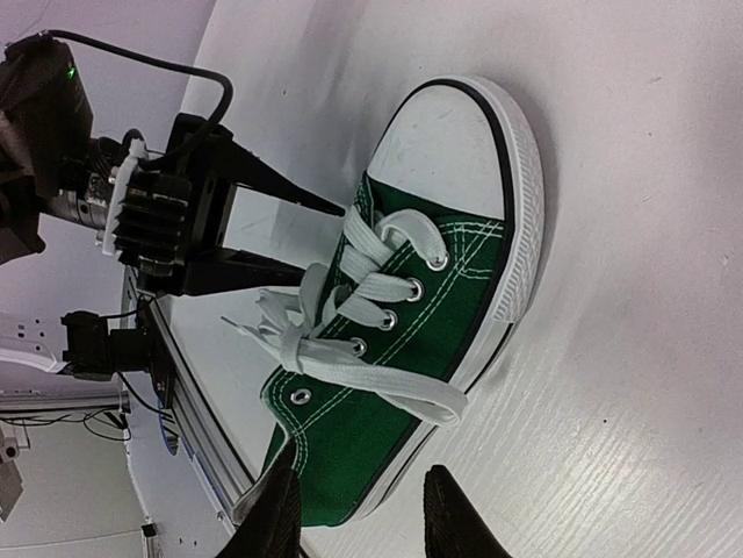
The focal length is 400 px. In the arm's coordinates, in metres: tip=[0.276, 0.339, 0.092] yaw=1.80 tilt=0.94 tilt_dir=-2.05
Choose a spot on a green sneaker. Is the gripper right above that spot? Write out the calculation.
Green sneaker: at (413, 308)
Going straight down, the gripper lands at: (523, 410)
Gap right in the image ≈ -0.032 m
Gap up in the image ≈ 0.045 m
Image right, in the arm's axes = (cos(yaw), sin(yaw)) = (cos(1.80), sin(1.80)) = (-0.227, 0.974)
Image up, in the arm's axes = (-sin(yaw), cos(yaw)) = (-0.974, -0.227)
Move = gap right × image right + gap up × image up = -0.032 × (-0.227, 0.974) + 0.045 × (-0.974, -0.227) = (-0.037, -0.041) m
Goal = tip + move = (0.276, 0.339) + (-0.037, -0.041) = (0.239, 0.298) m
Length of the move = √((-0.037)² + (-0.041)²) = 0.055 m
Lined up (within 0.02 m)? 0.055 ≥ 0.02, so no
